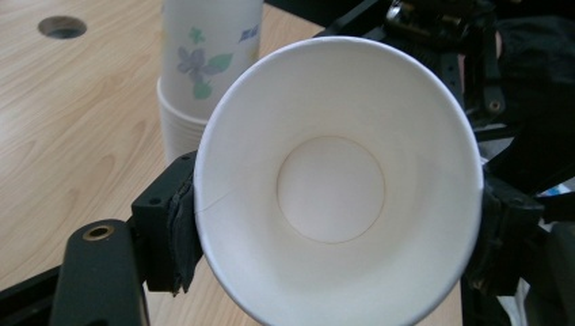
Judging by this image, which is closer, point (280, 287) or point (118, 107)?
point (280, 287)

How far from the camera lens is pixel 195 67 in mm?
167

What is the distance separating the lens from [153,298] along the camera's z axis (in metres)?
0.213

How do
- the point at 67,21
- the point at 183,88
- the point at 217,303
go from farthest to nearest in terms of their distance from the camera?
the point at 67,21 > the point at 217,303 > the point at 183,88

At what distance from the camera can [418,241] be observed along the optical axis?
0.085 metres

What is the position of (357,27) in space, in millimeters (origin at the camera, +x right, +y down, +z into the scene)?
(47, -91, 198)

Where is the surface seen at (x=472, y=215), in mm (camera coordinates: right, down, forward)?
(47, 13, 74)

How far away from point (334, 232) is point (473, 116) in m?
0.122

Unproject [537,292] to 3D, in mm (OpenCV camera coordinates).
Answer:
(57, 29, 66)

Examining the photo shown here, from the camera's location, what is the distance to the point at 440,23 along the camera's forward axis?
0.590 feet

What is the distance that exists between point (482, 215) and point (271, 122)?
6.4cm

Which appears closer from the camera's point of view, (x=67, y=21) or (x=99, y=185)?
(x=99, y=185)

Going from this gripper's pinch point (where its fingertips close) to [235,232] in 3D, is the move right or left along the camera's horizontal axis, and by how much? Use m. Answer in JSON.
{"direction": "left", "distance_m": 0.025}

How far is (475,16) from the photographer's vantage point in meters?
0.177

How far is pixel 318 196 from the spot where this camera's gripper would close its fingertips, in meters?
0.009

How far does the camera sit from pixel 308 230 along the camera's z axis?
0.120m

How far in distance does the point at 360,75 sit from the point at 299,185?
0.171ft

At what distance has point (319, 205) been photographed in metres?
0.120

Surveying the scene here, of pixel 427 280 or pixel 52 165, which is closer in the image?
pixel 427 280

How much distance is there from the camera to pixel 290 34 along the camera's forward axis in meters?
0.470

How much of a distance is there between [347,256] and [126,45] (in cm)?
38.9

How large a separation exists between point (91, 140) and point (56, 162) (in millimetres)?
34

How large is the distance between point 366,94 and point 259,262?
60mm

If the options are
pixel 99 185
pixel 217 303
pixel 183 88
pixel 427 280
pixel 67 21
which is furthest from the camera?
pixel 67 21

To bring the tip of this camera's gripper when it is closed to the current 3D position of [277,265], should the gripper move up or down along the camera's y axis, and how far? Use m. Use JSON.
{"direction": "down", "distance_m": 0.024}

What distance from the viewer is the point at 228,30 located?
15.6cm

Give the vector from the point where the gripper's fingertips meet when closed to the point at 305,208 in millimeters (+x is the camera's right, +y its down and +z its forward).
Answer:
(-2, 11, 7)
